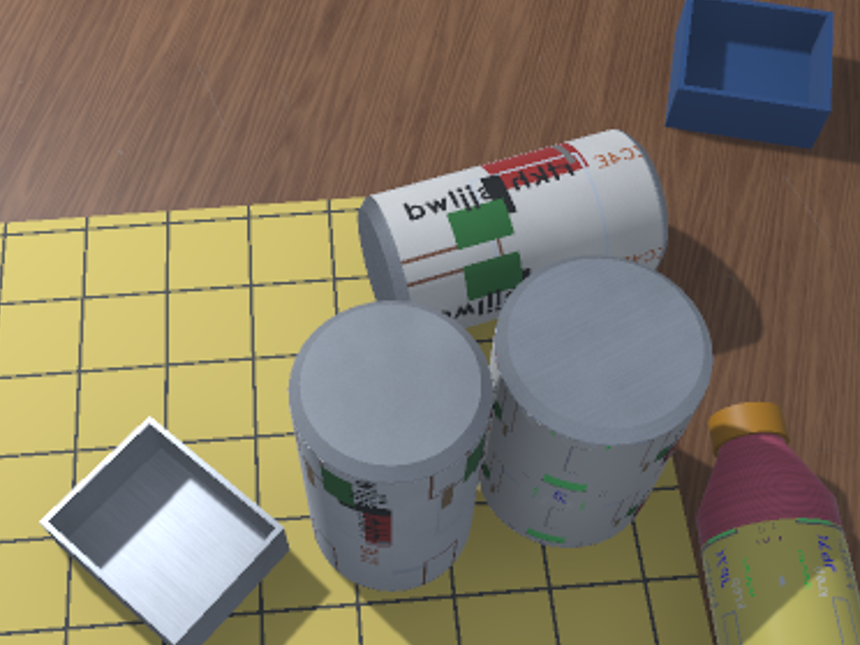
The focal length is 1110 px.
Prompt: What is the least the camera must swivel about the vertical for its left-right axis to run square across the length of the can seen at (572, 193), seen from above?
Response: ~68°.

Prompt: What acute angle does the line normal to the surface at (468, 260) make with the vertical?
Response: ~40°.

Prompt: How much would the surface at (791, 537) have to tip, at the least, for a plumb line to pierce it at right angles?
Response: ~4°.

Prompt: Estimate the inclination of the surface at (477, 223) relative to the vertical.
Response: ~74°.

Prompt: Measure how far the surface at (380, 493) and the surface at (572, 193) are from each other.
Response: ~17.5 cm.

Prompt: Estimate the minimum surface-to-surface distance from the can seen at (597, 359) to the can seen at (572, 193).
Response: ~2.7 cm.

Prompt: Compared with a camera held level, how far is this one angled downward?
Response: ~59°.

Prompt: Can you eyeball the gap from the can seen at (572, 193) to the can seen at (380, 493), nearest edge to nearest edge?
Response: ~3.6 cm.

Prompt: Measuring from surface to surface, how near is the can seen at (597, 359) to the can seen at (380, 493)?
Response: ~0.6 cm.

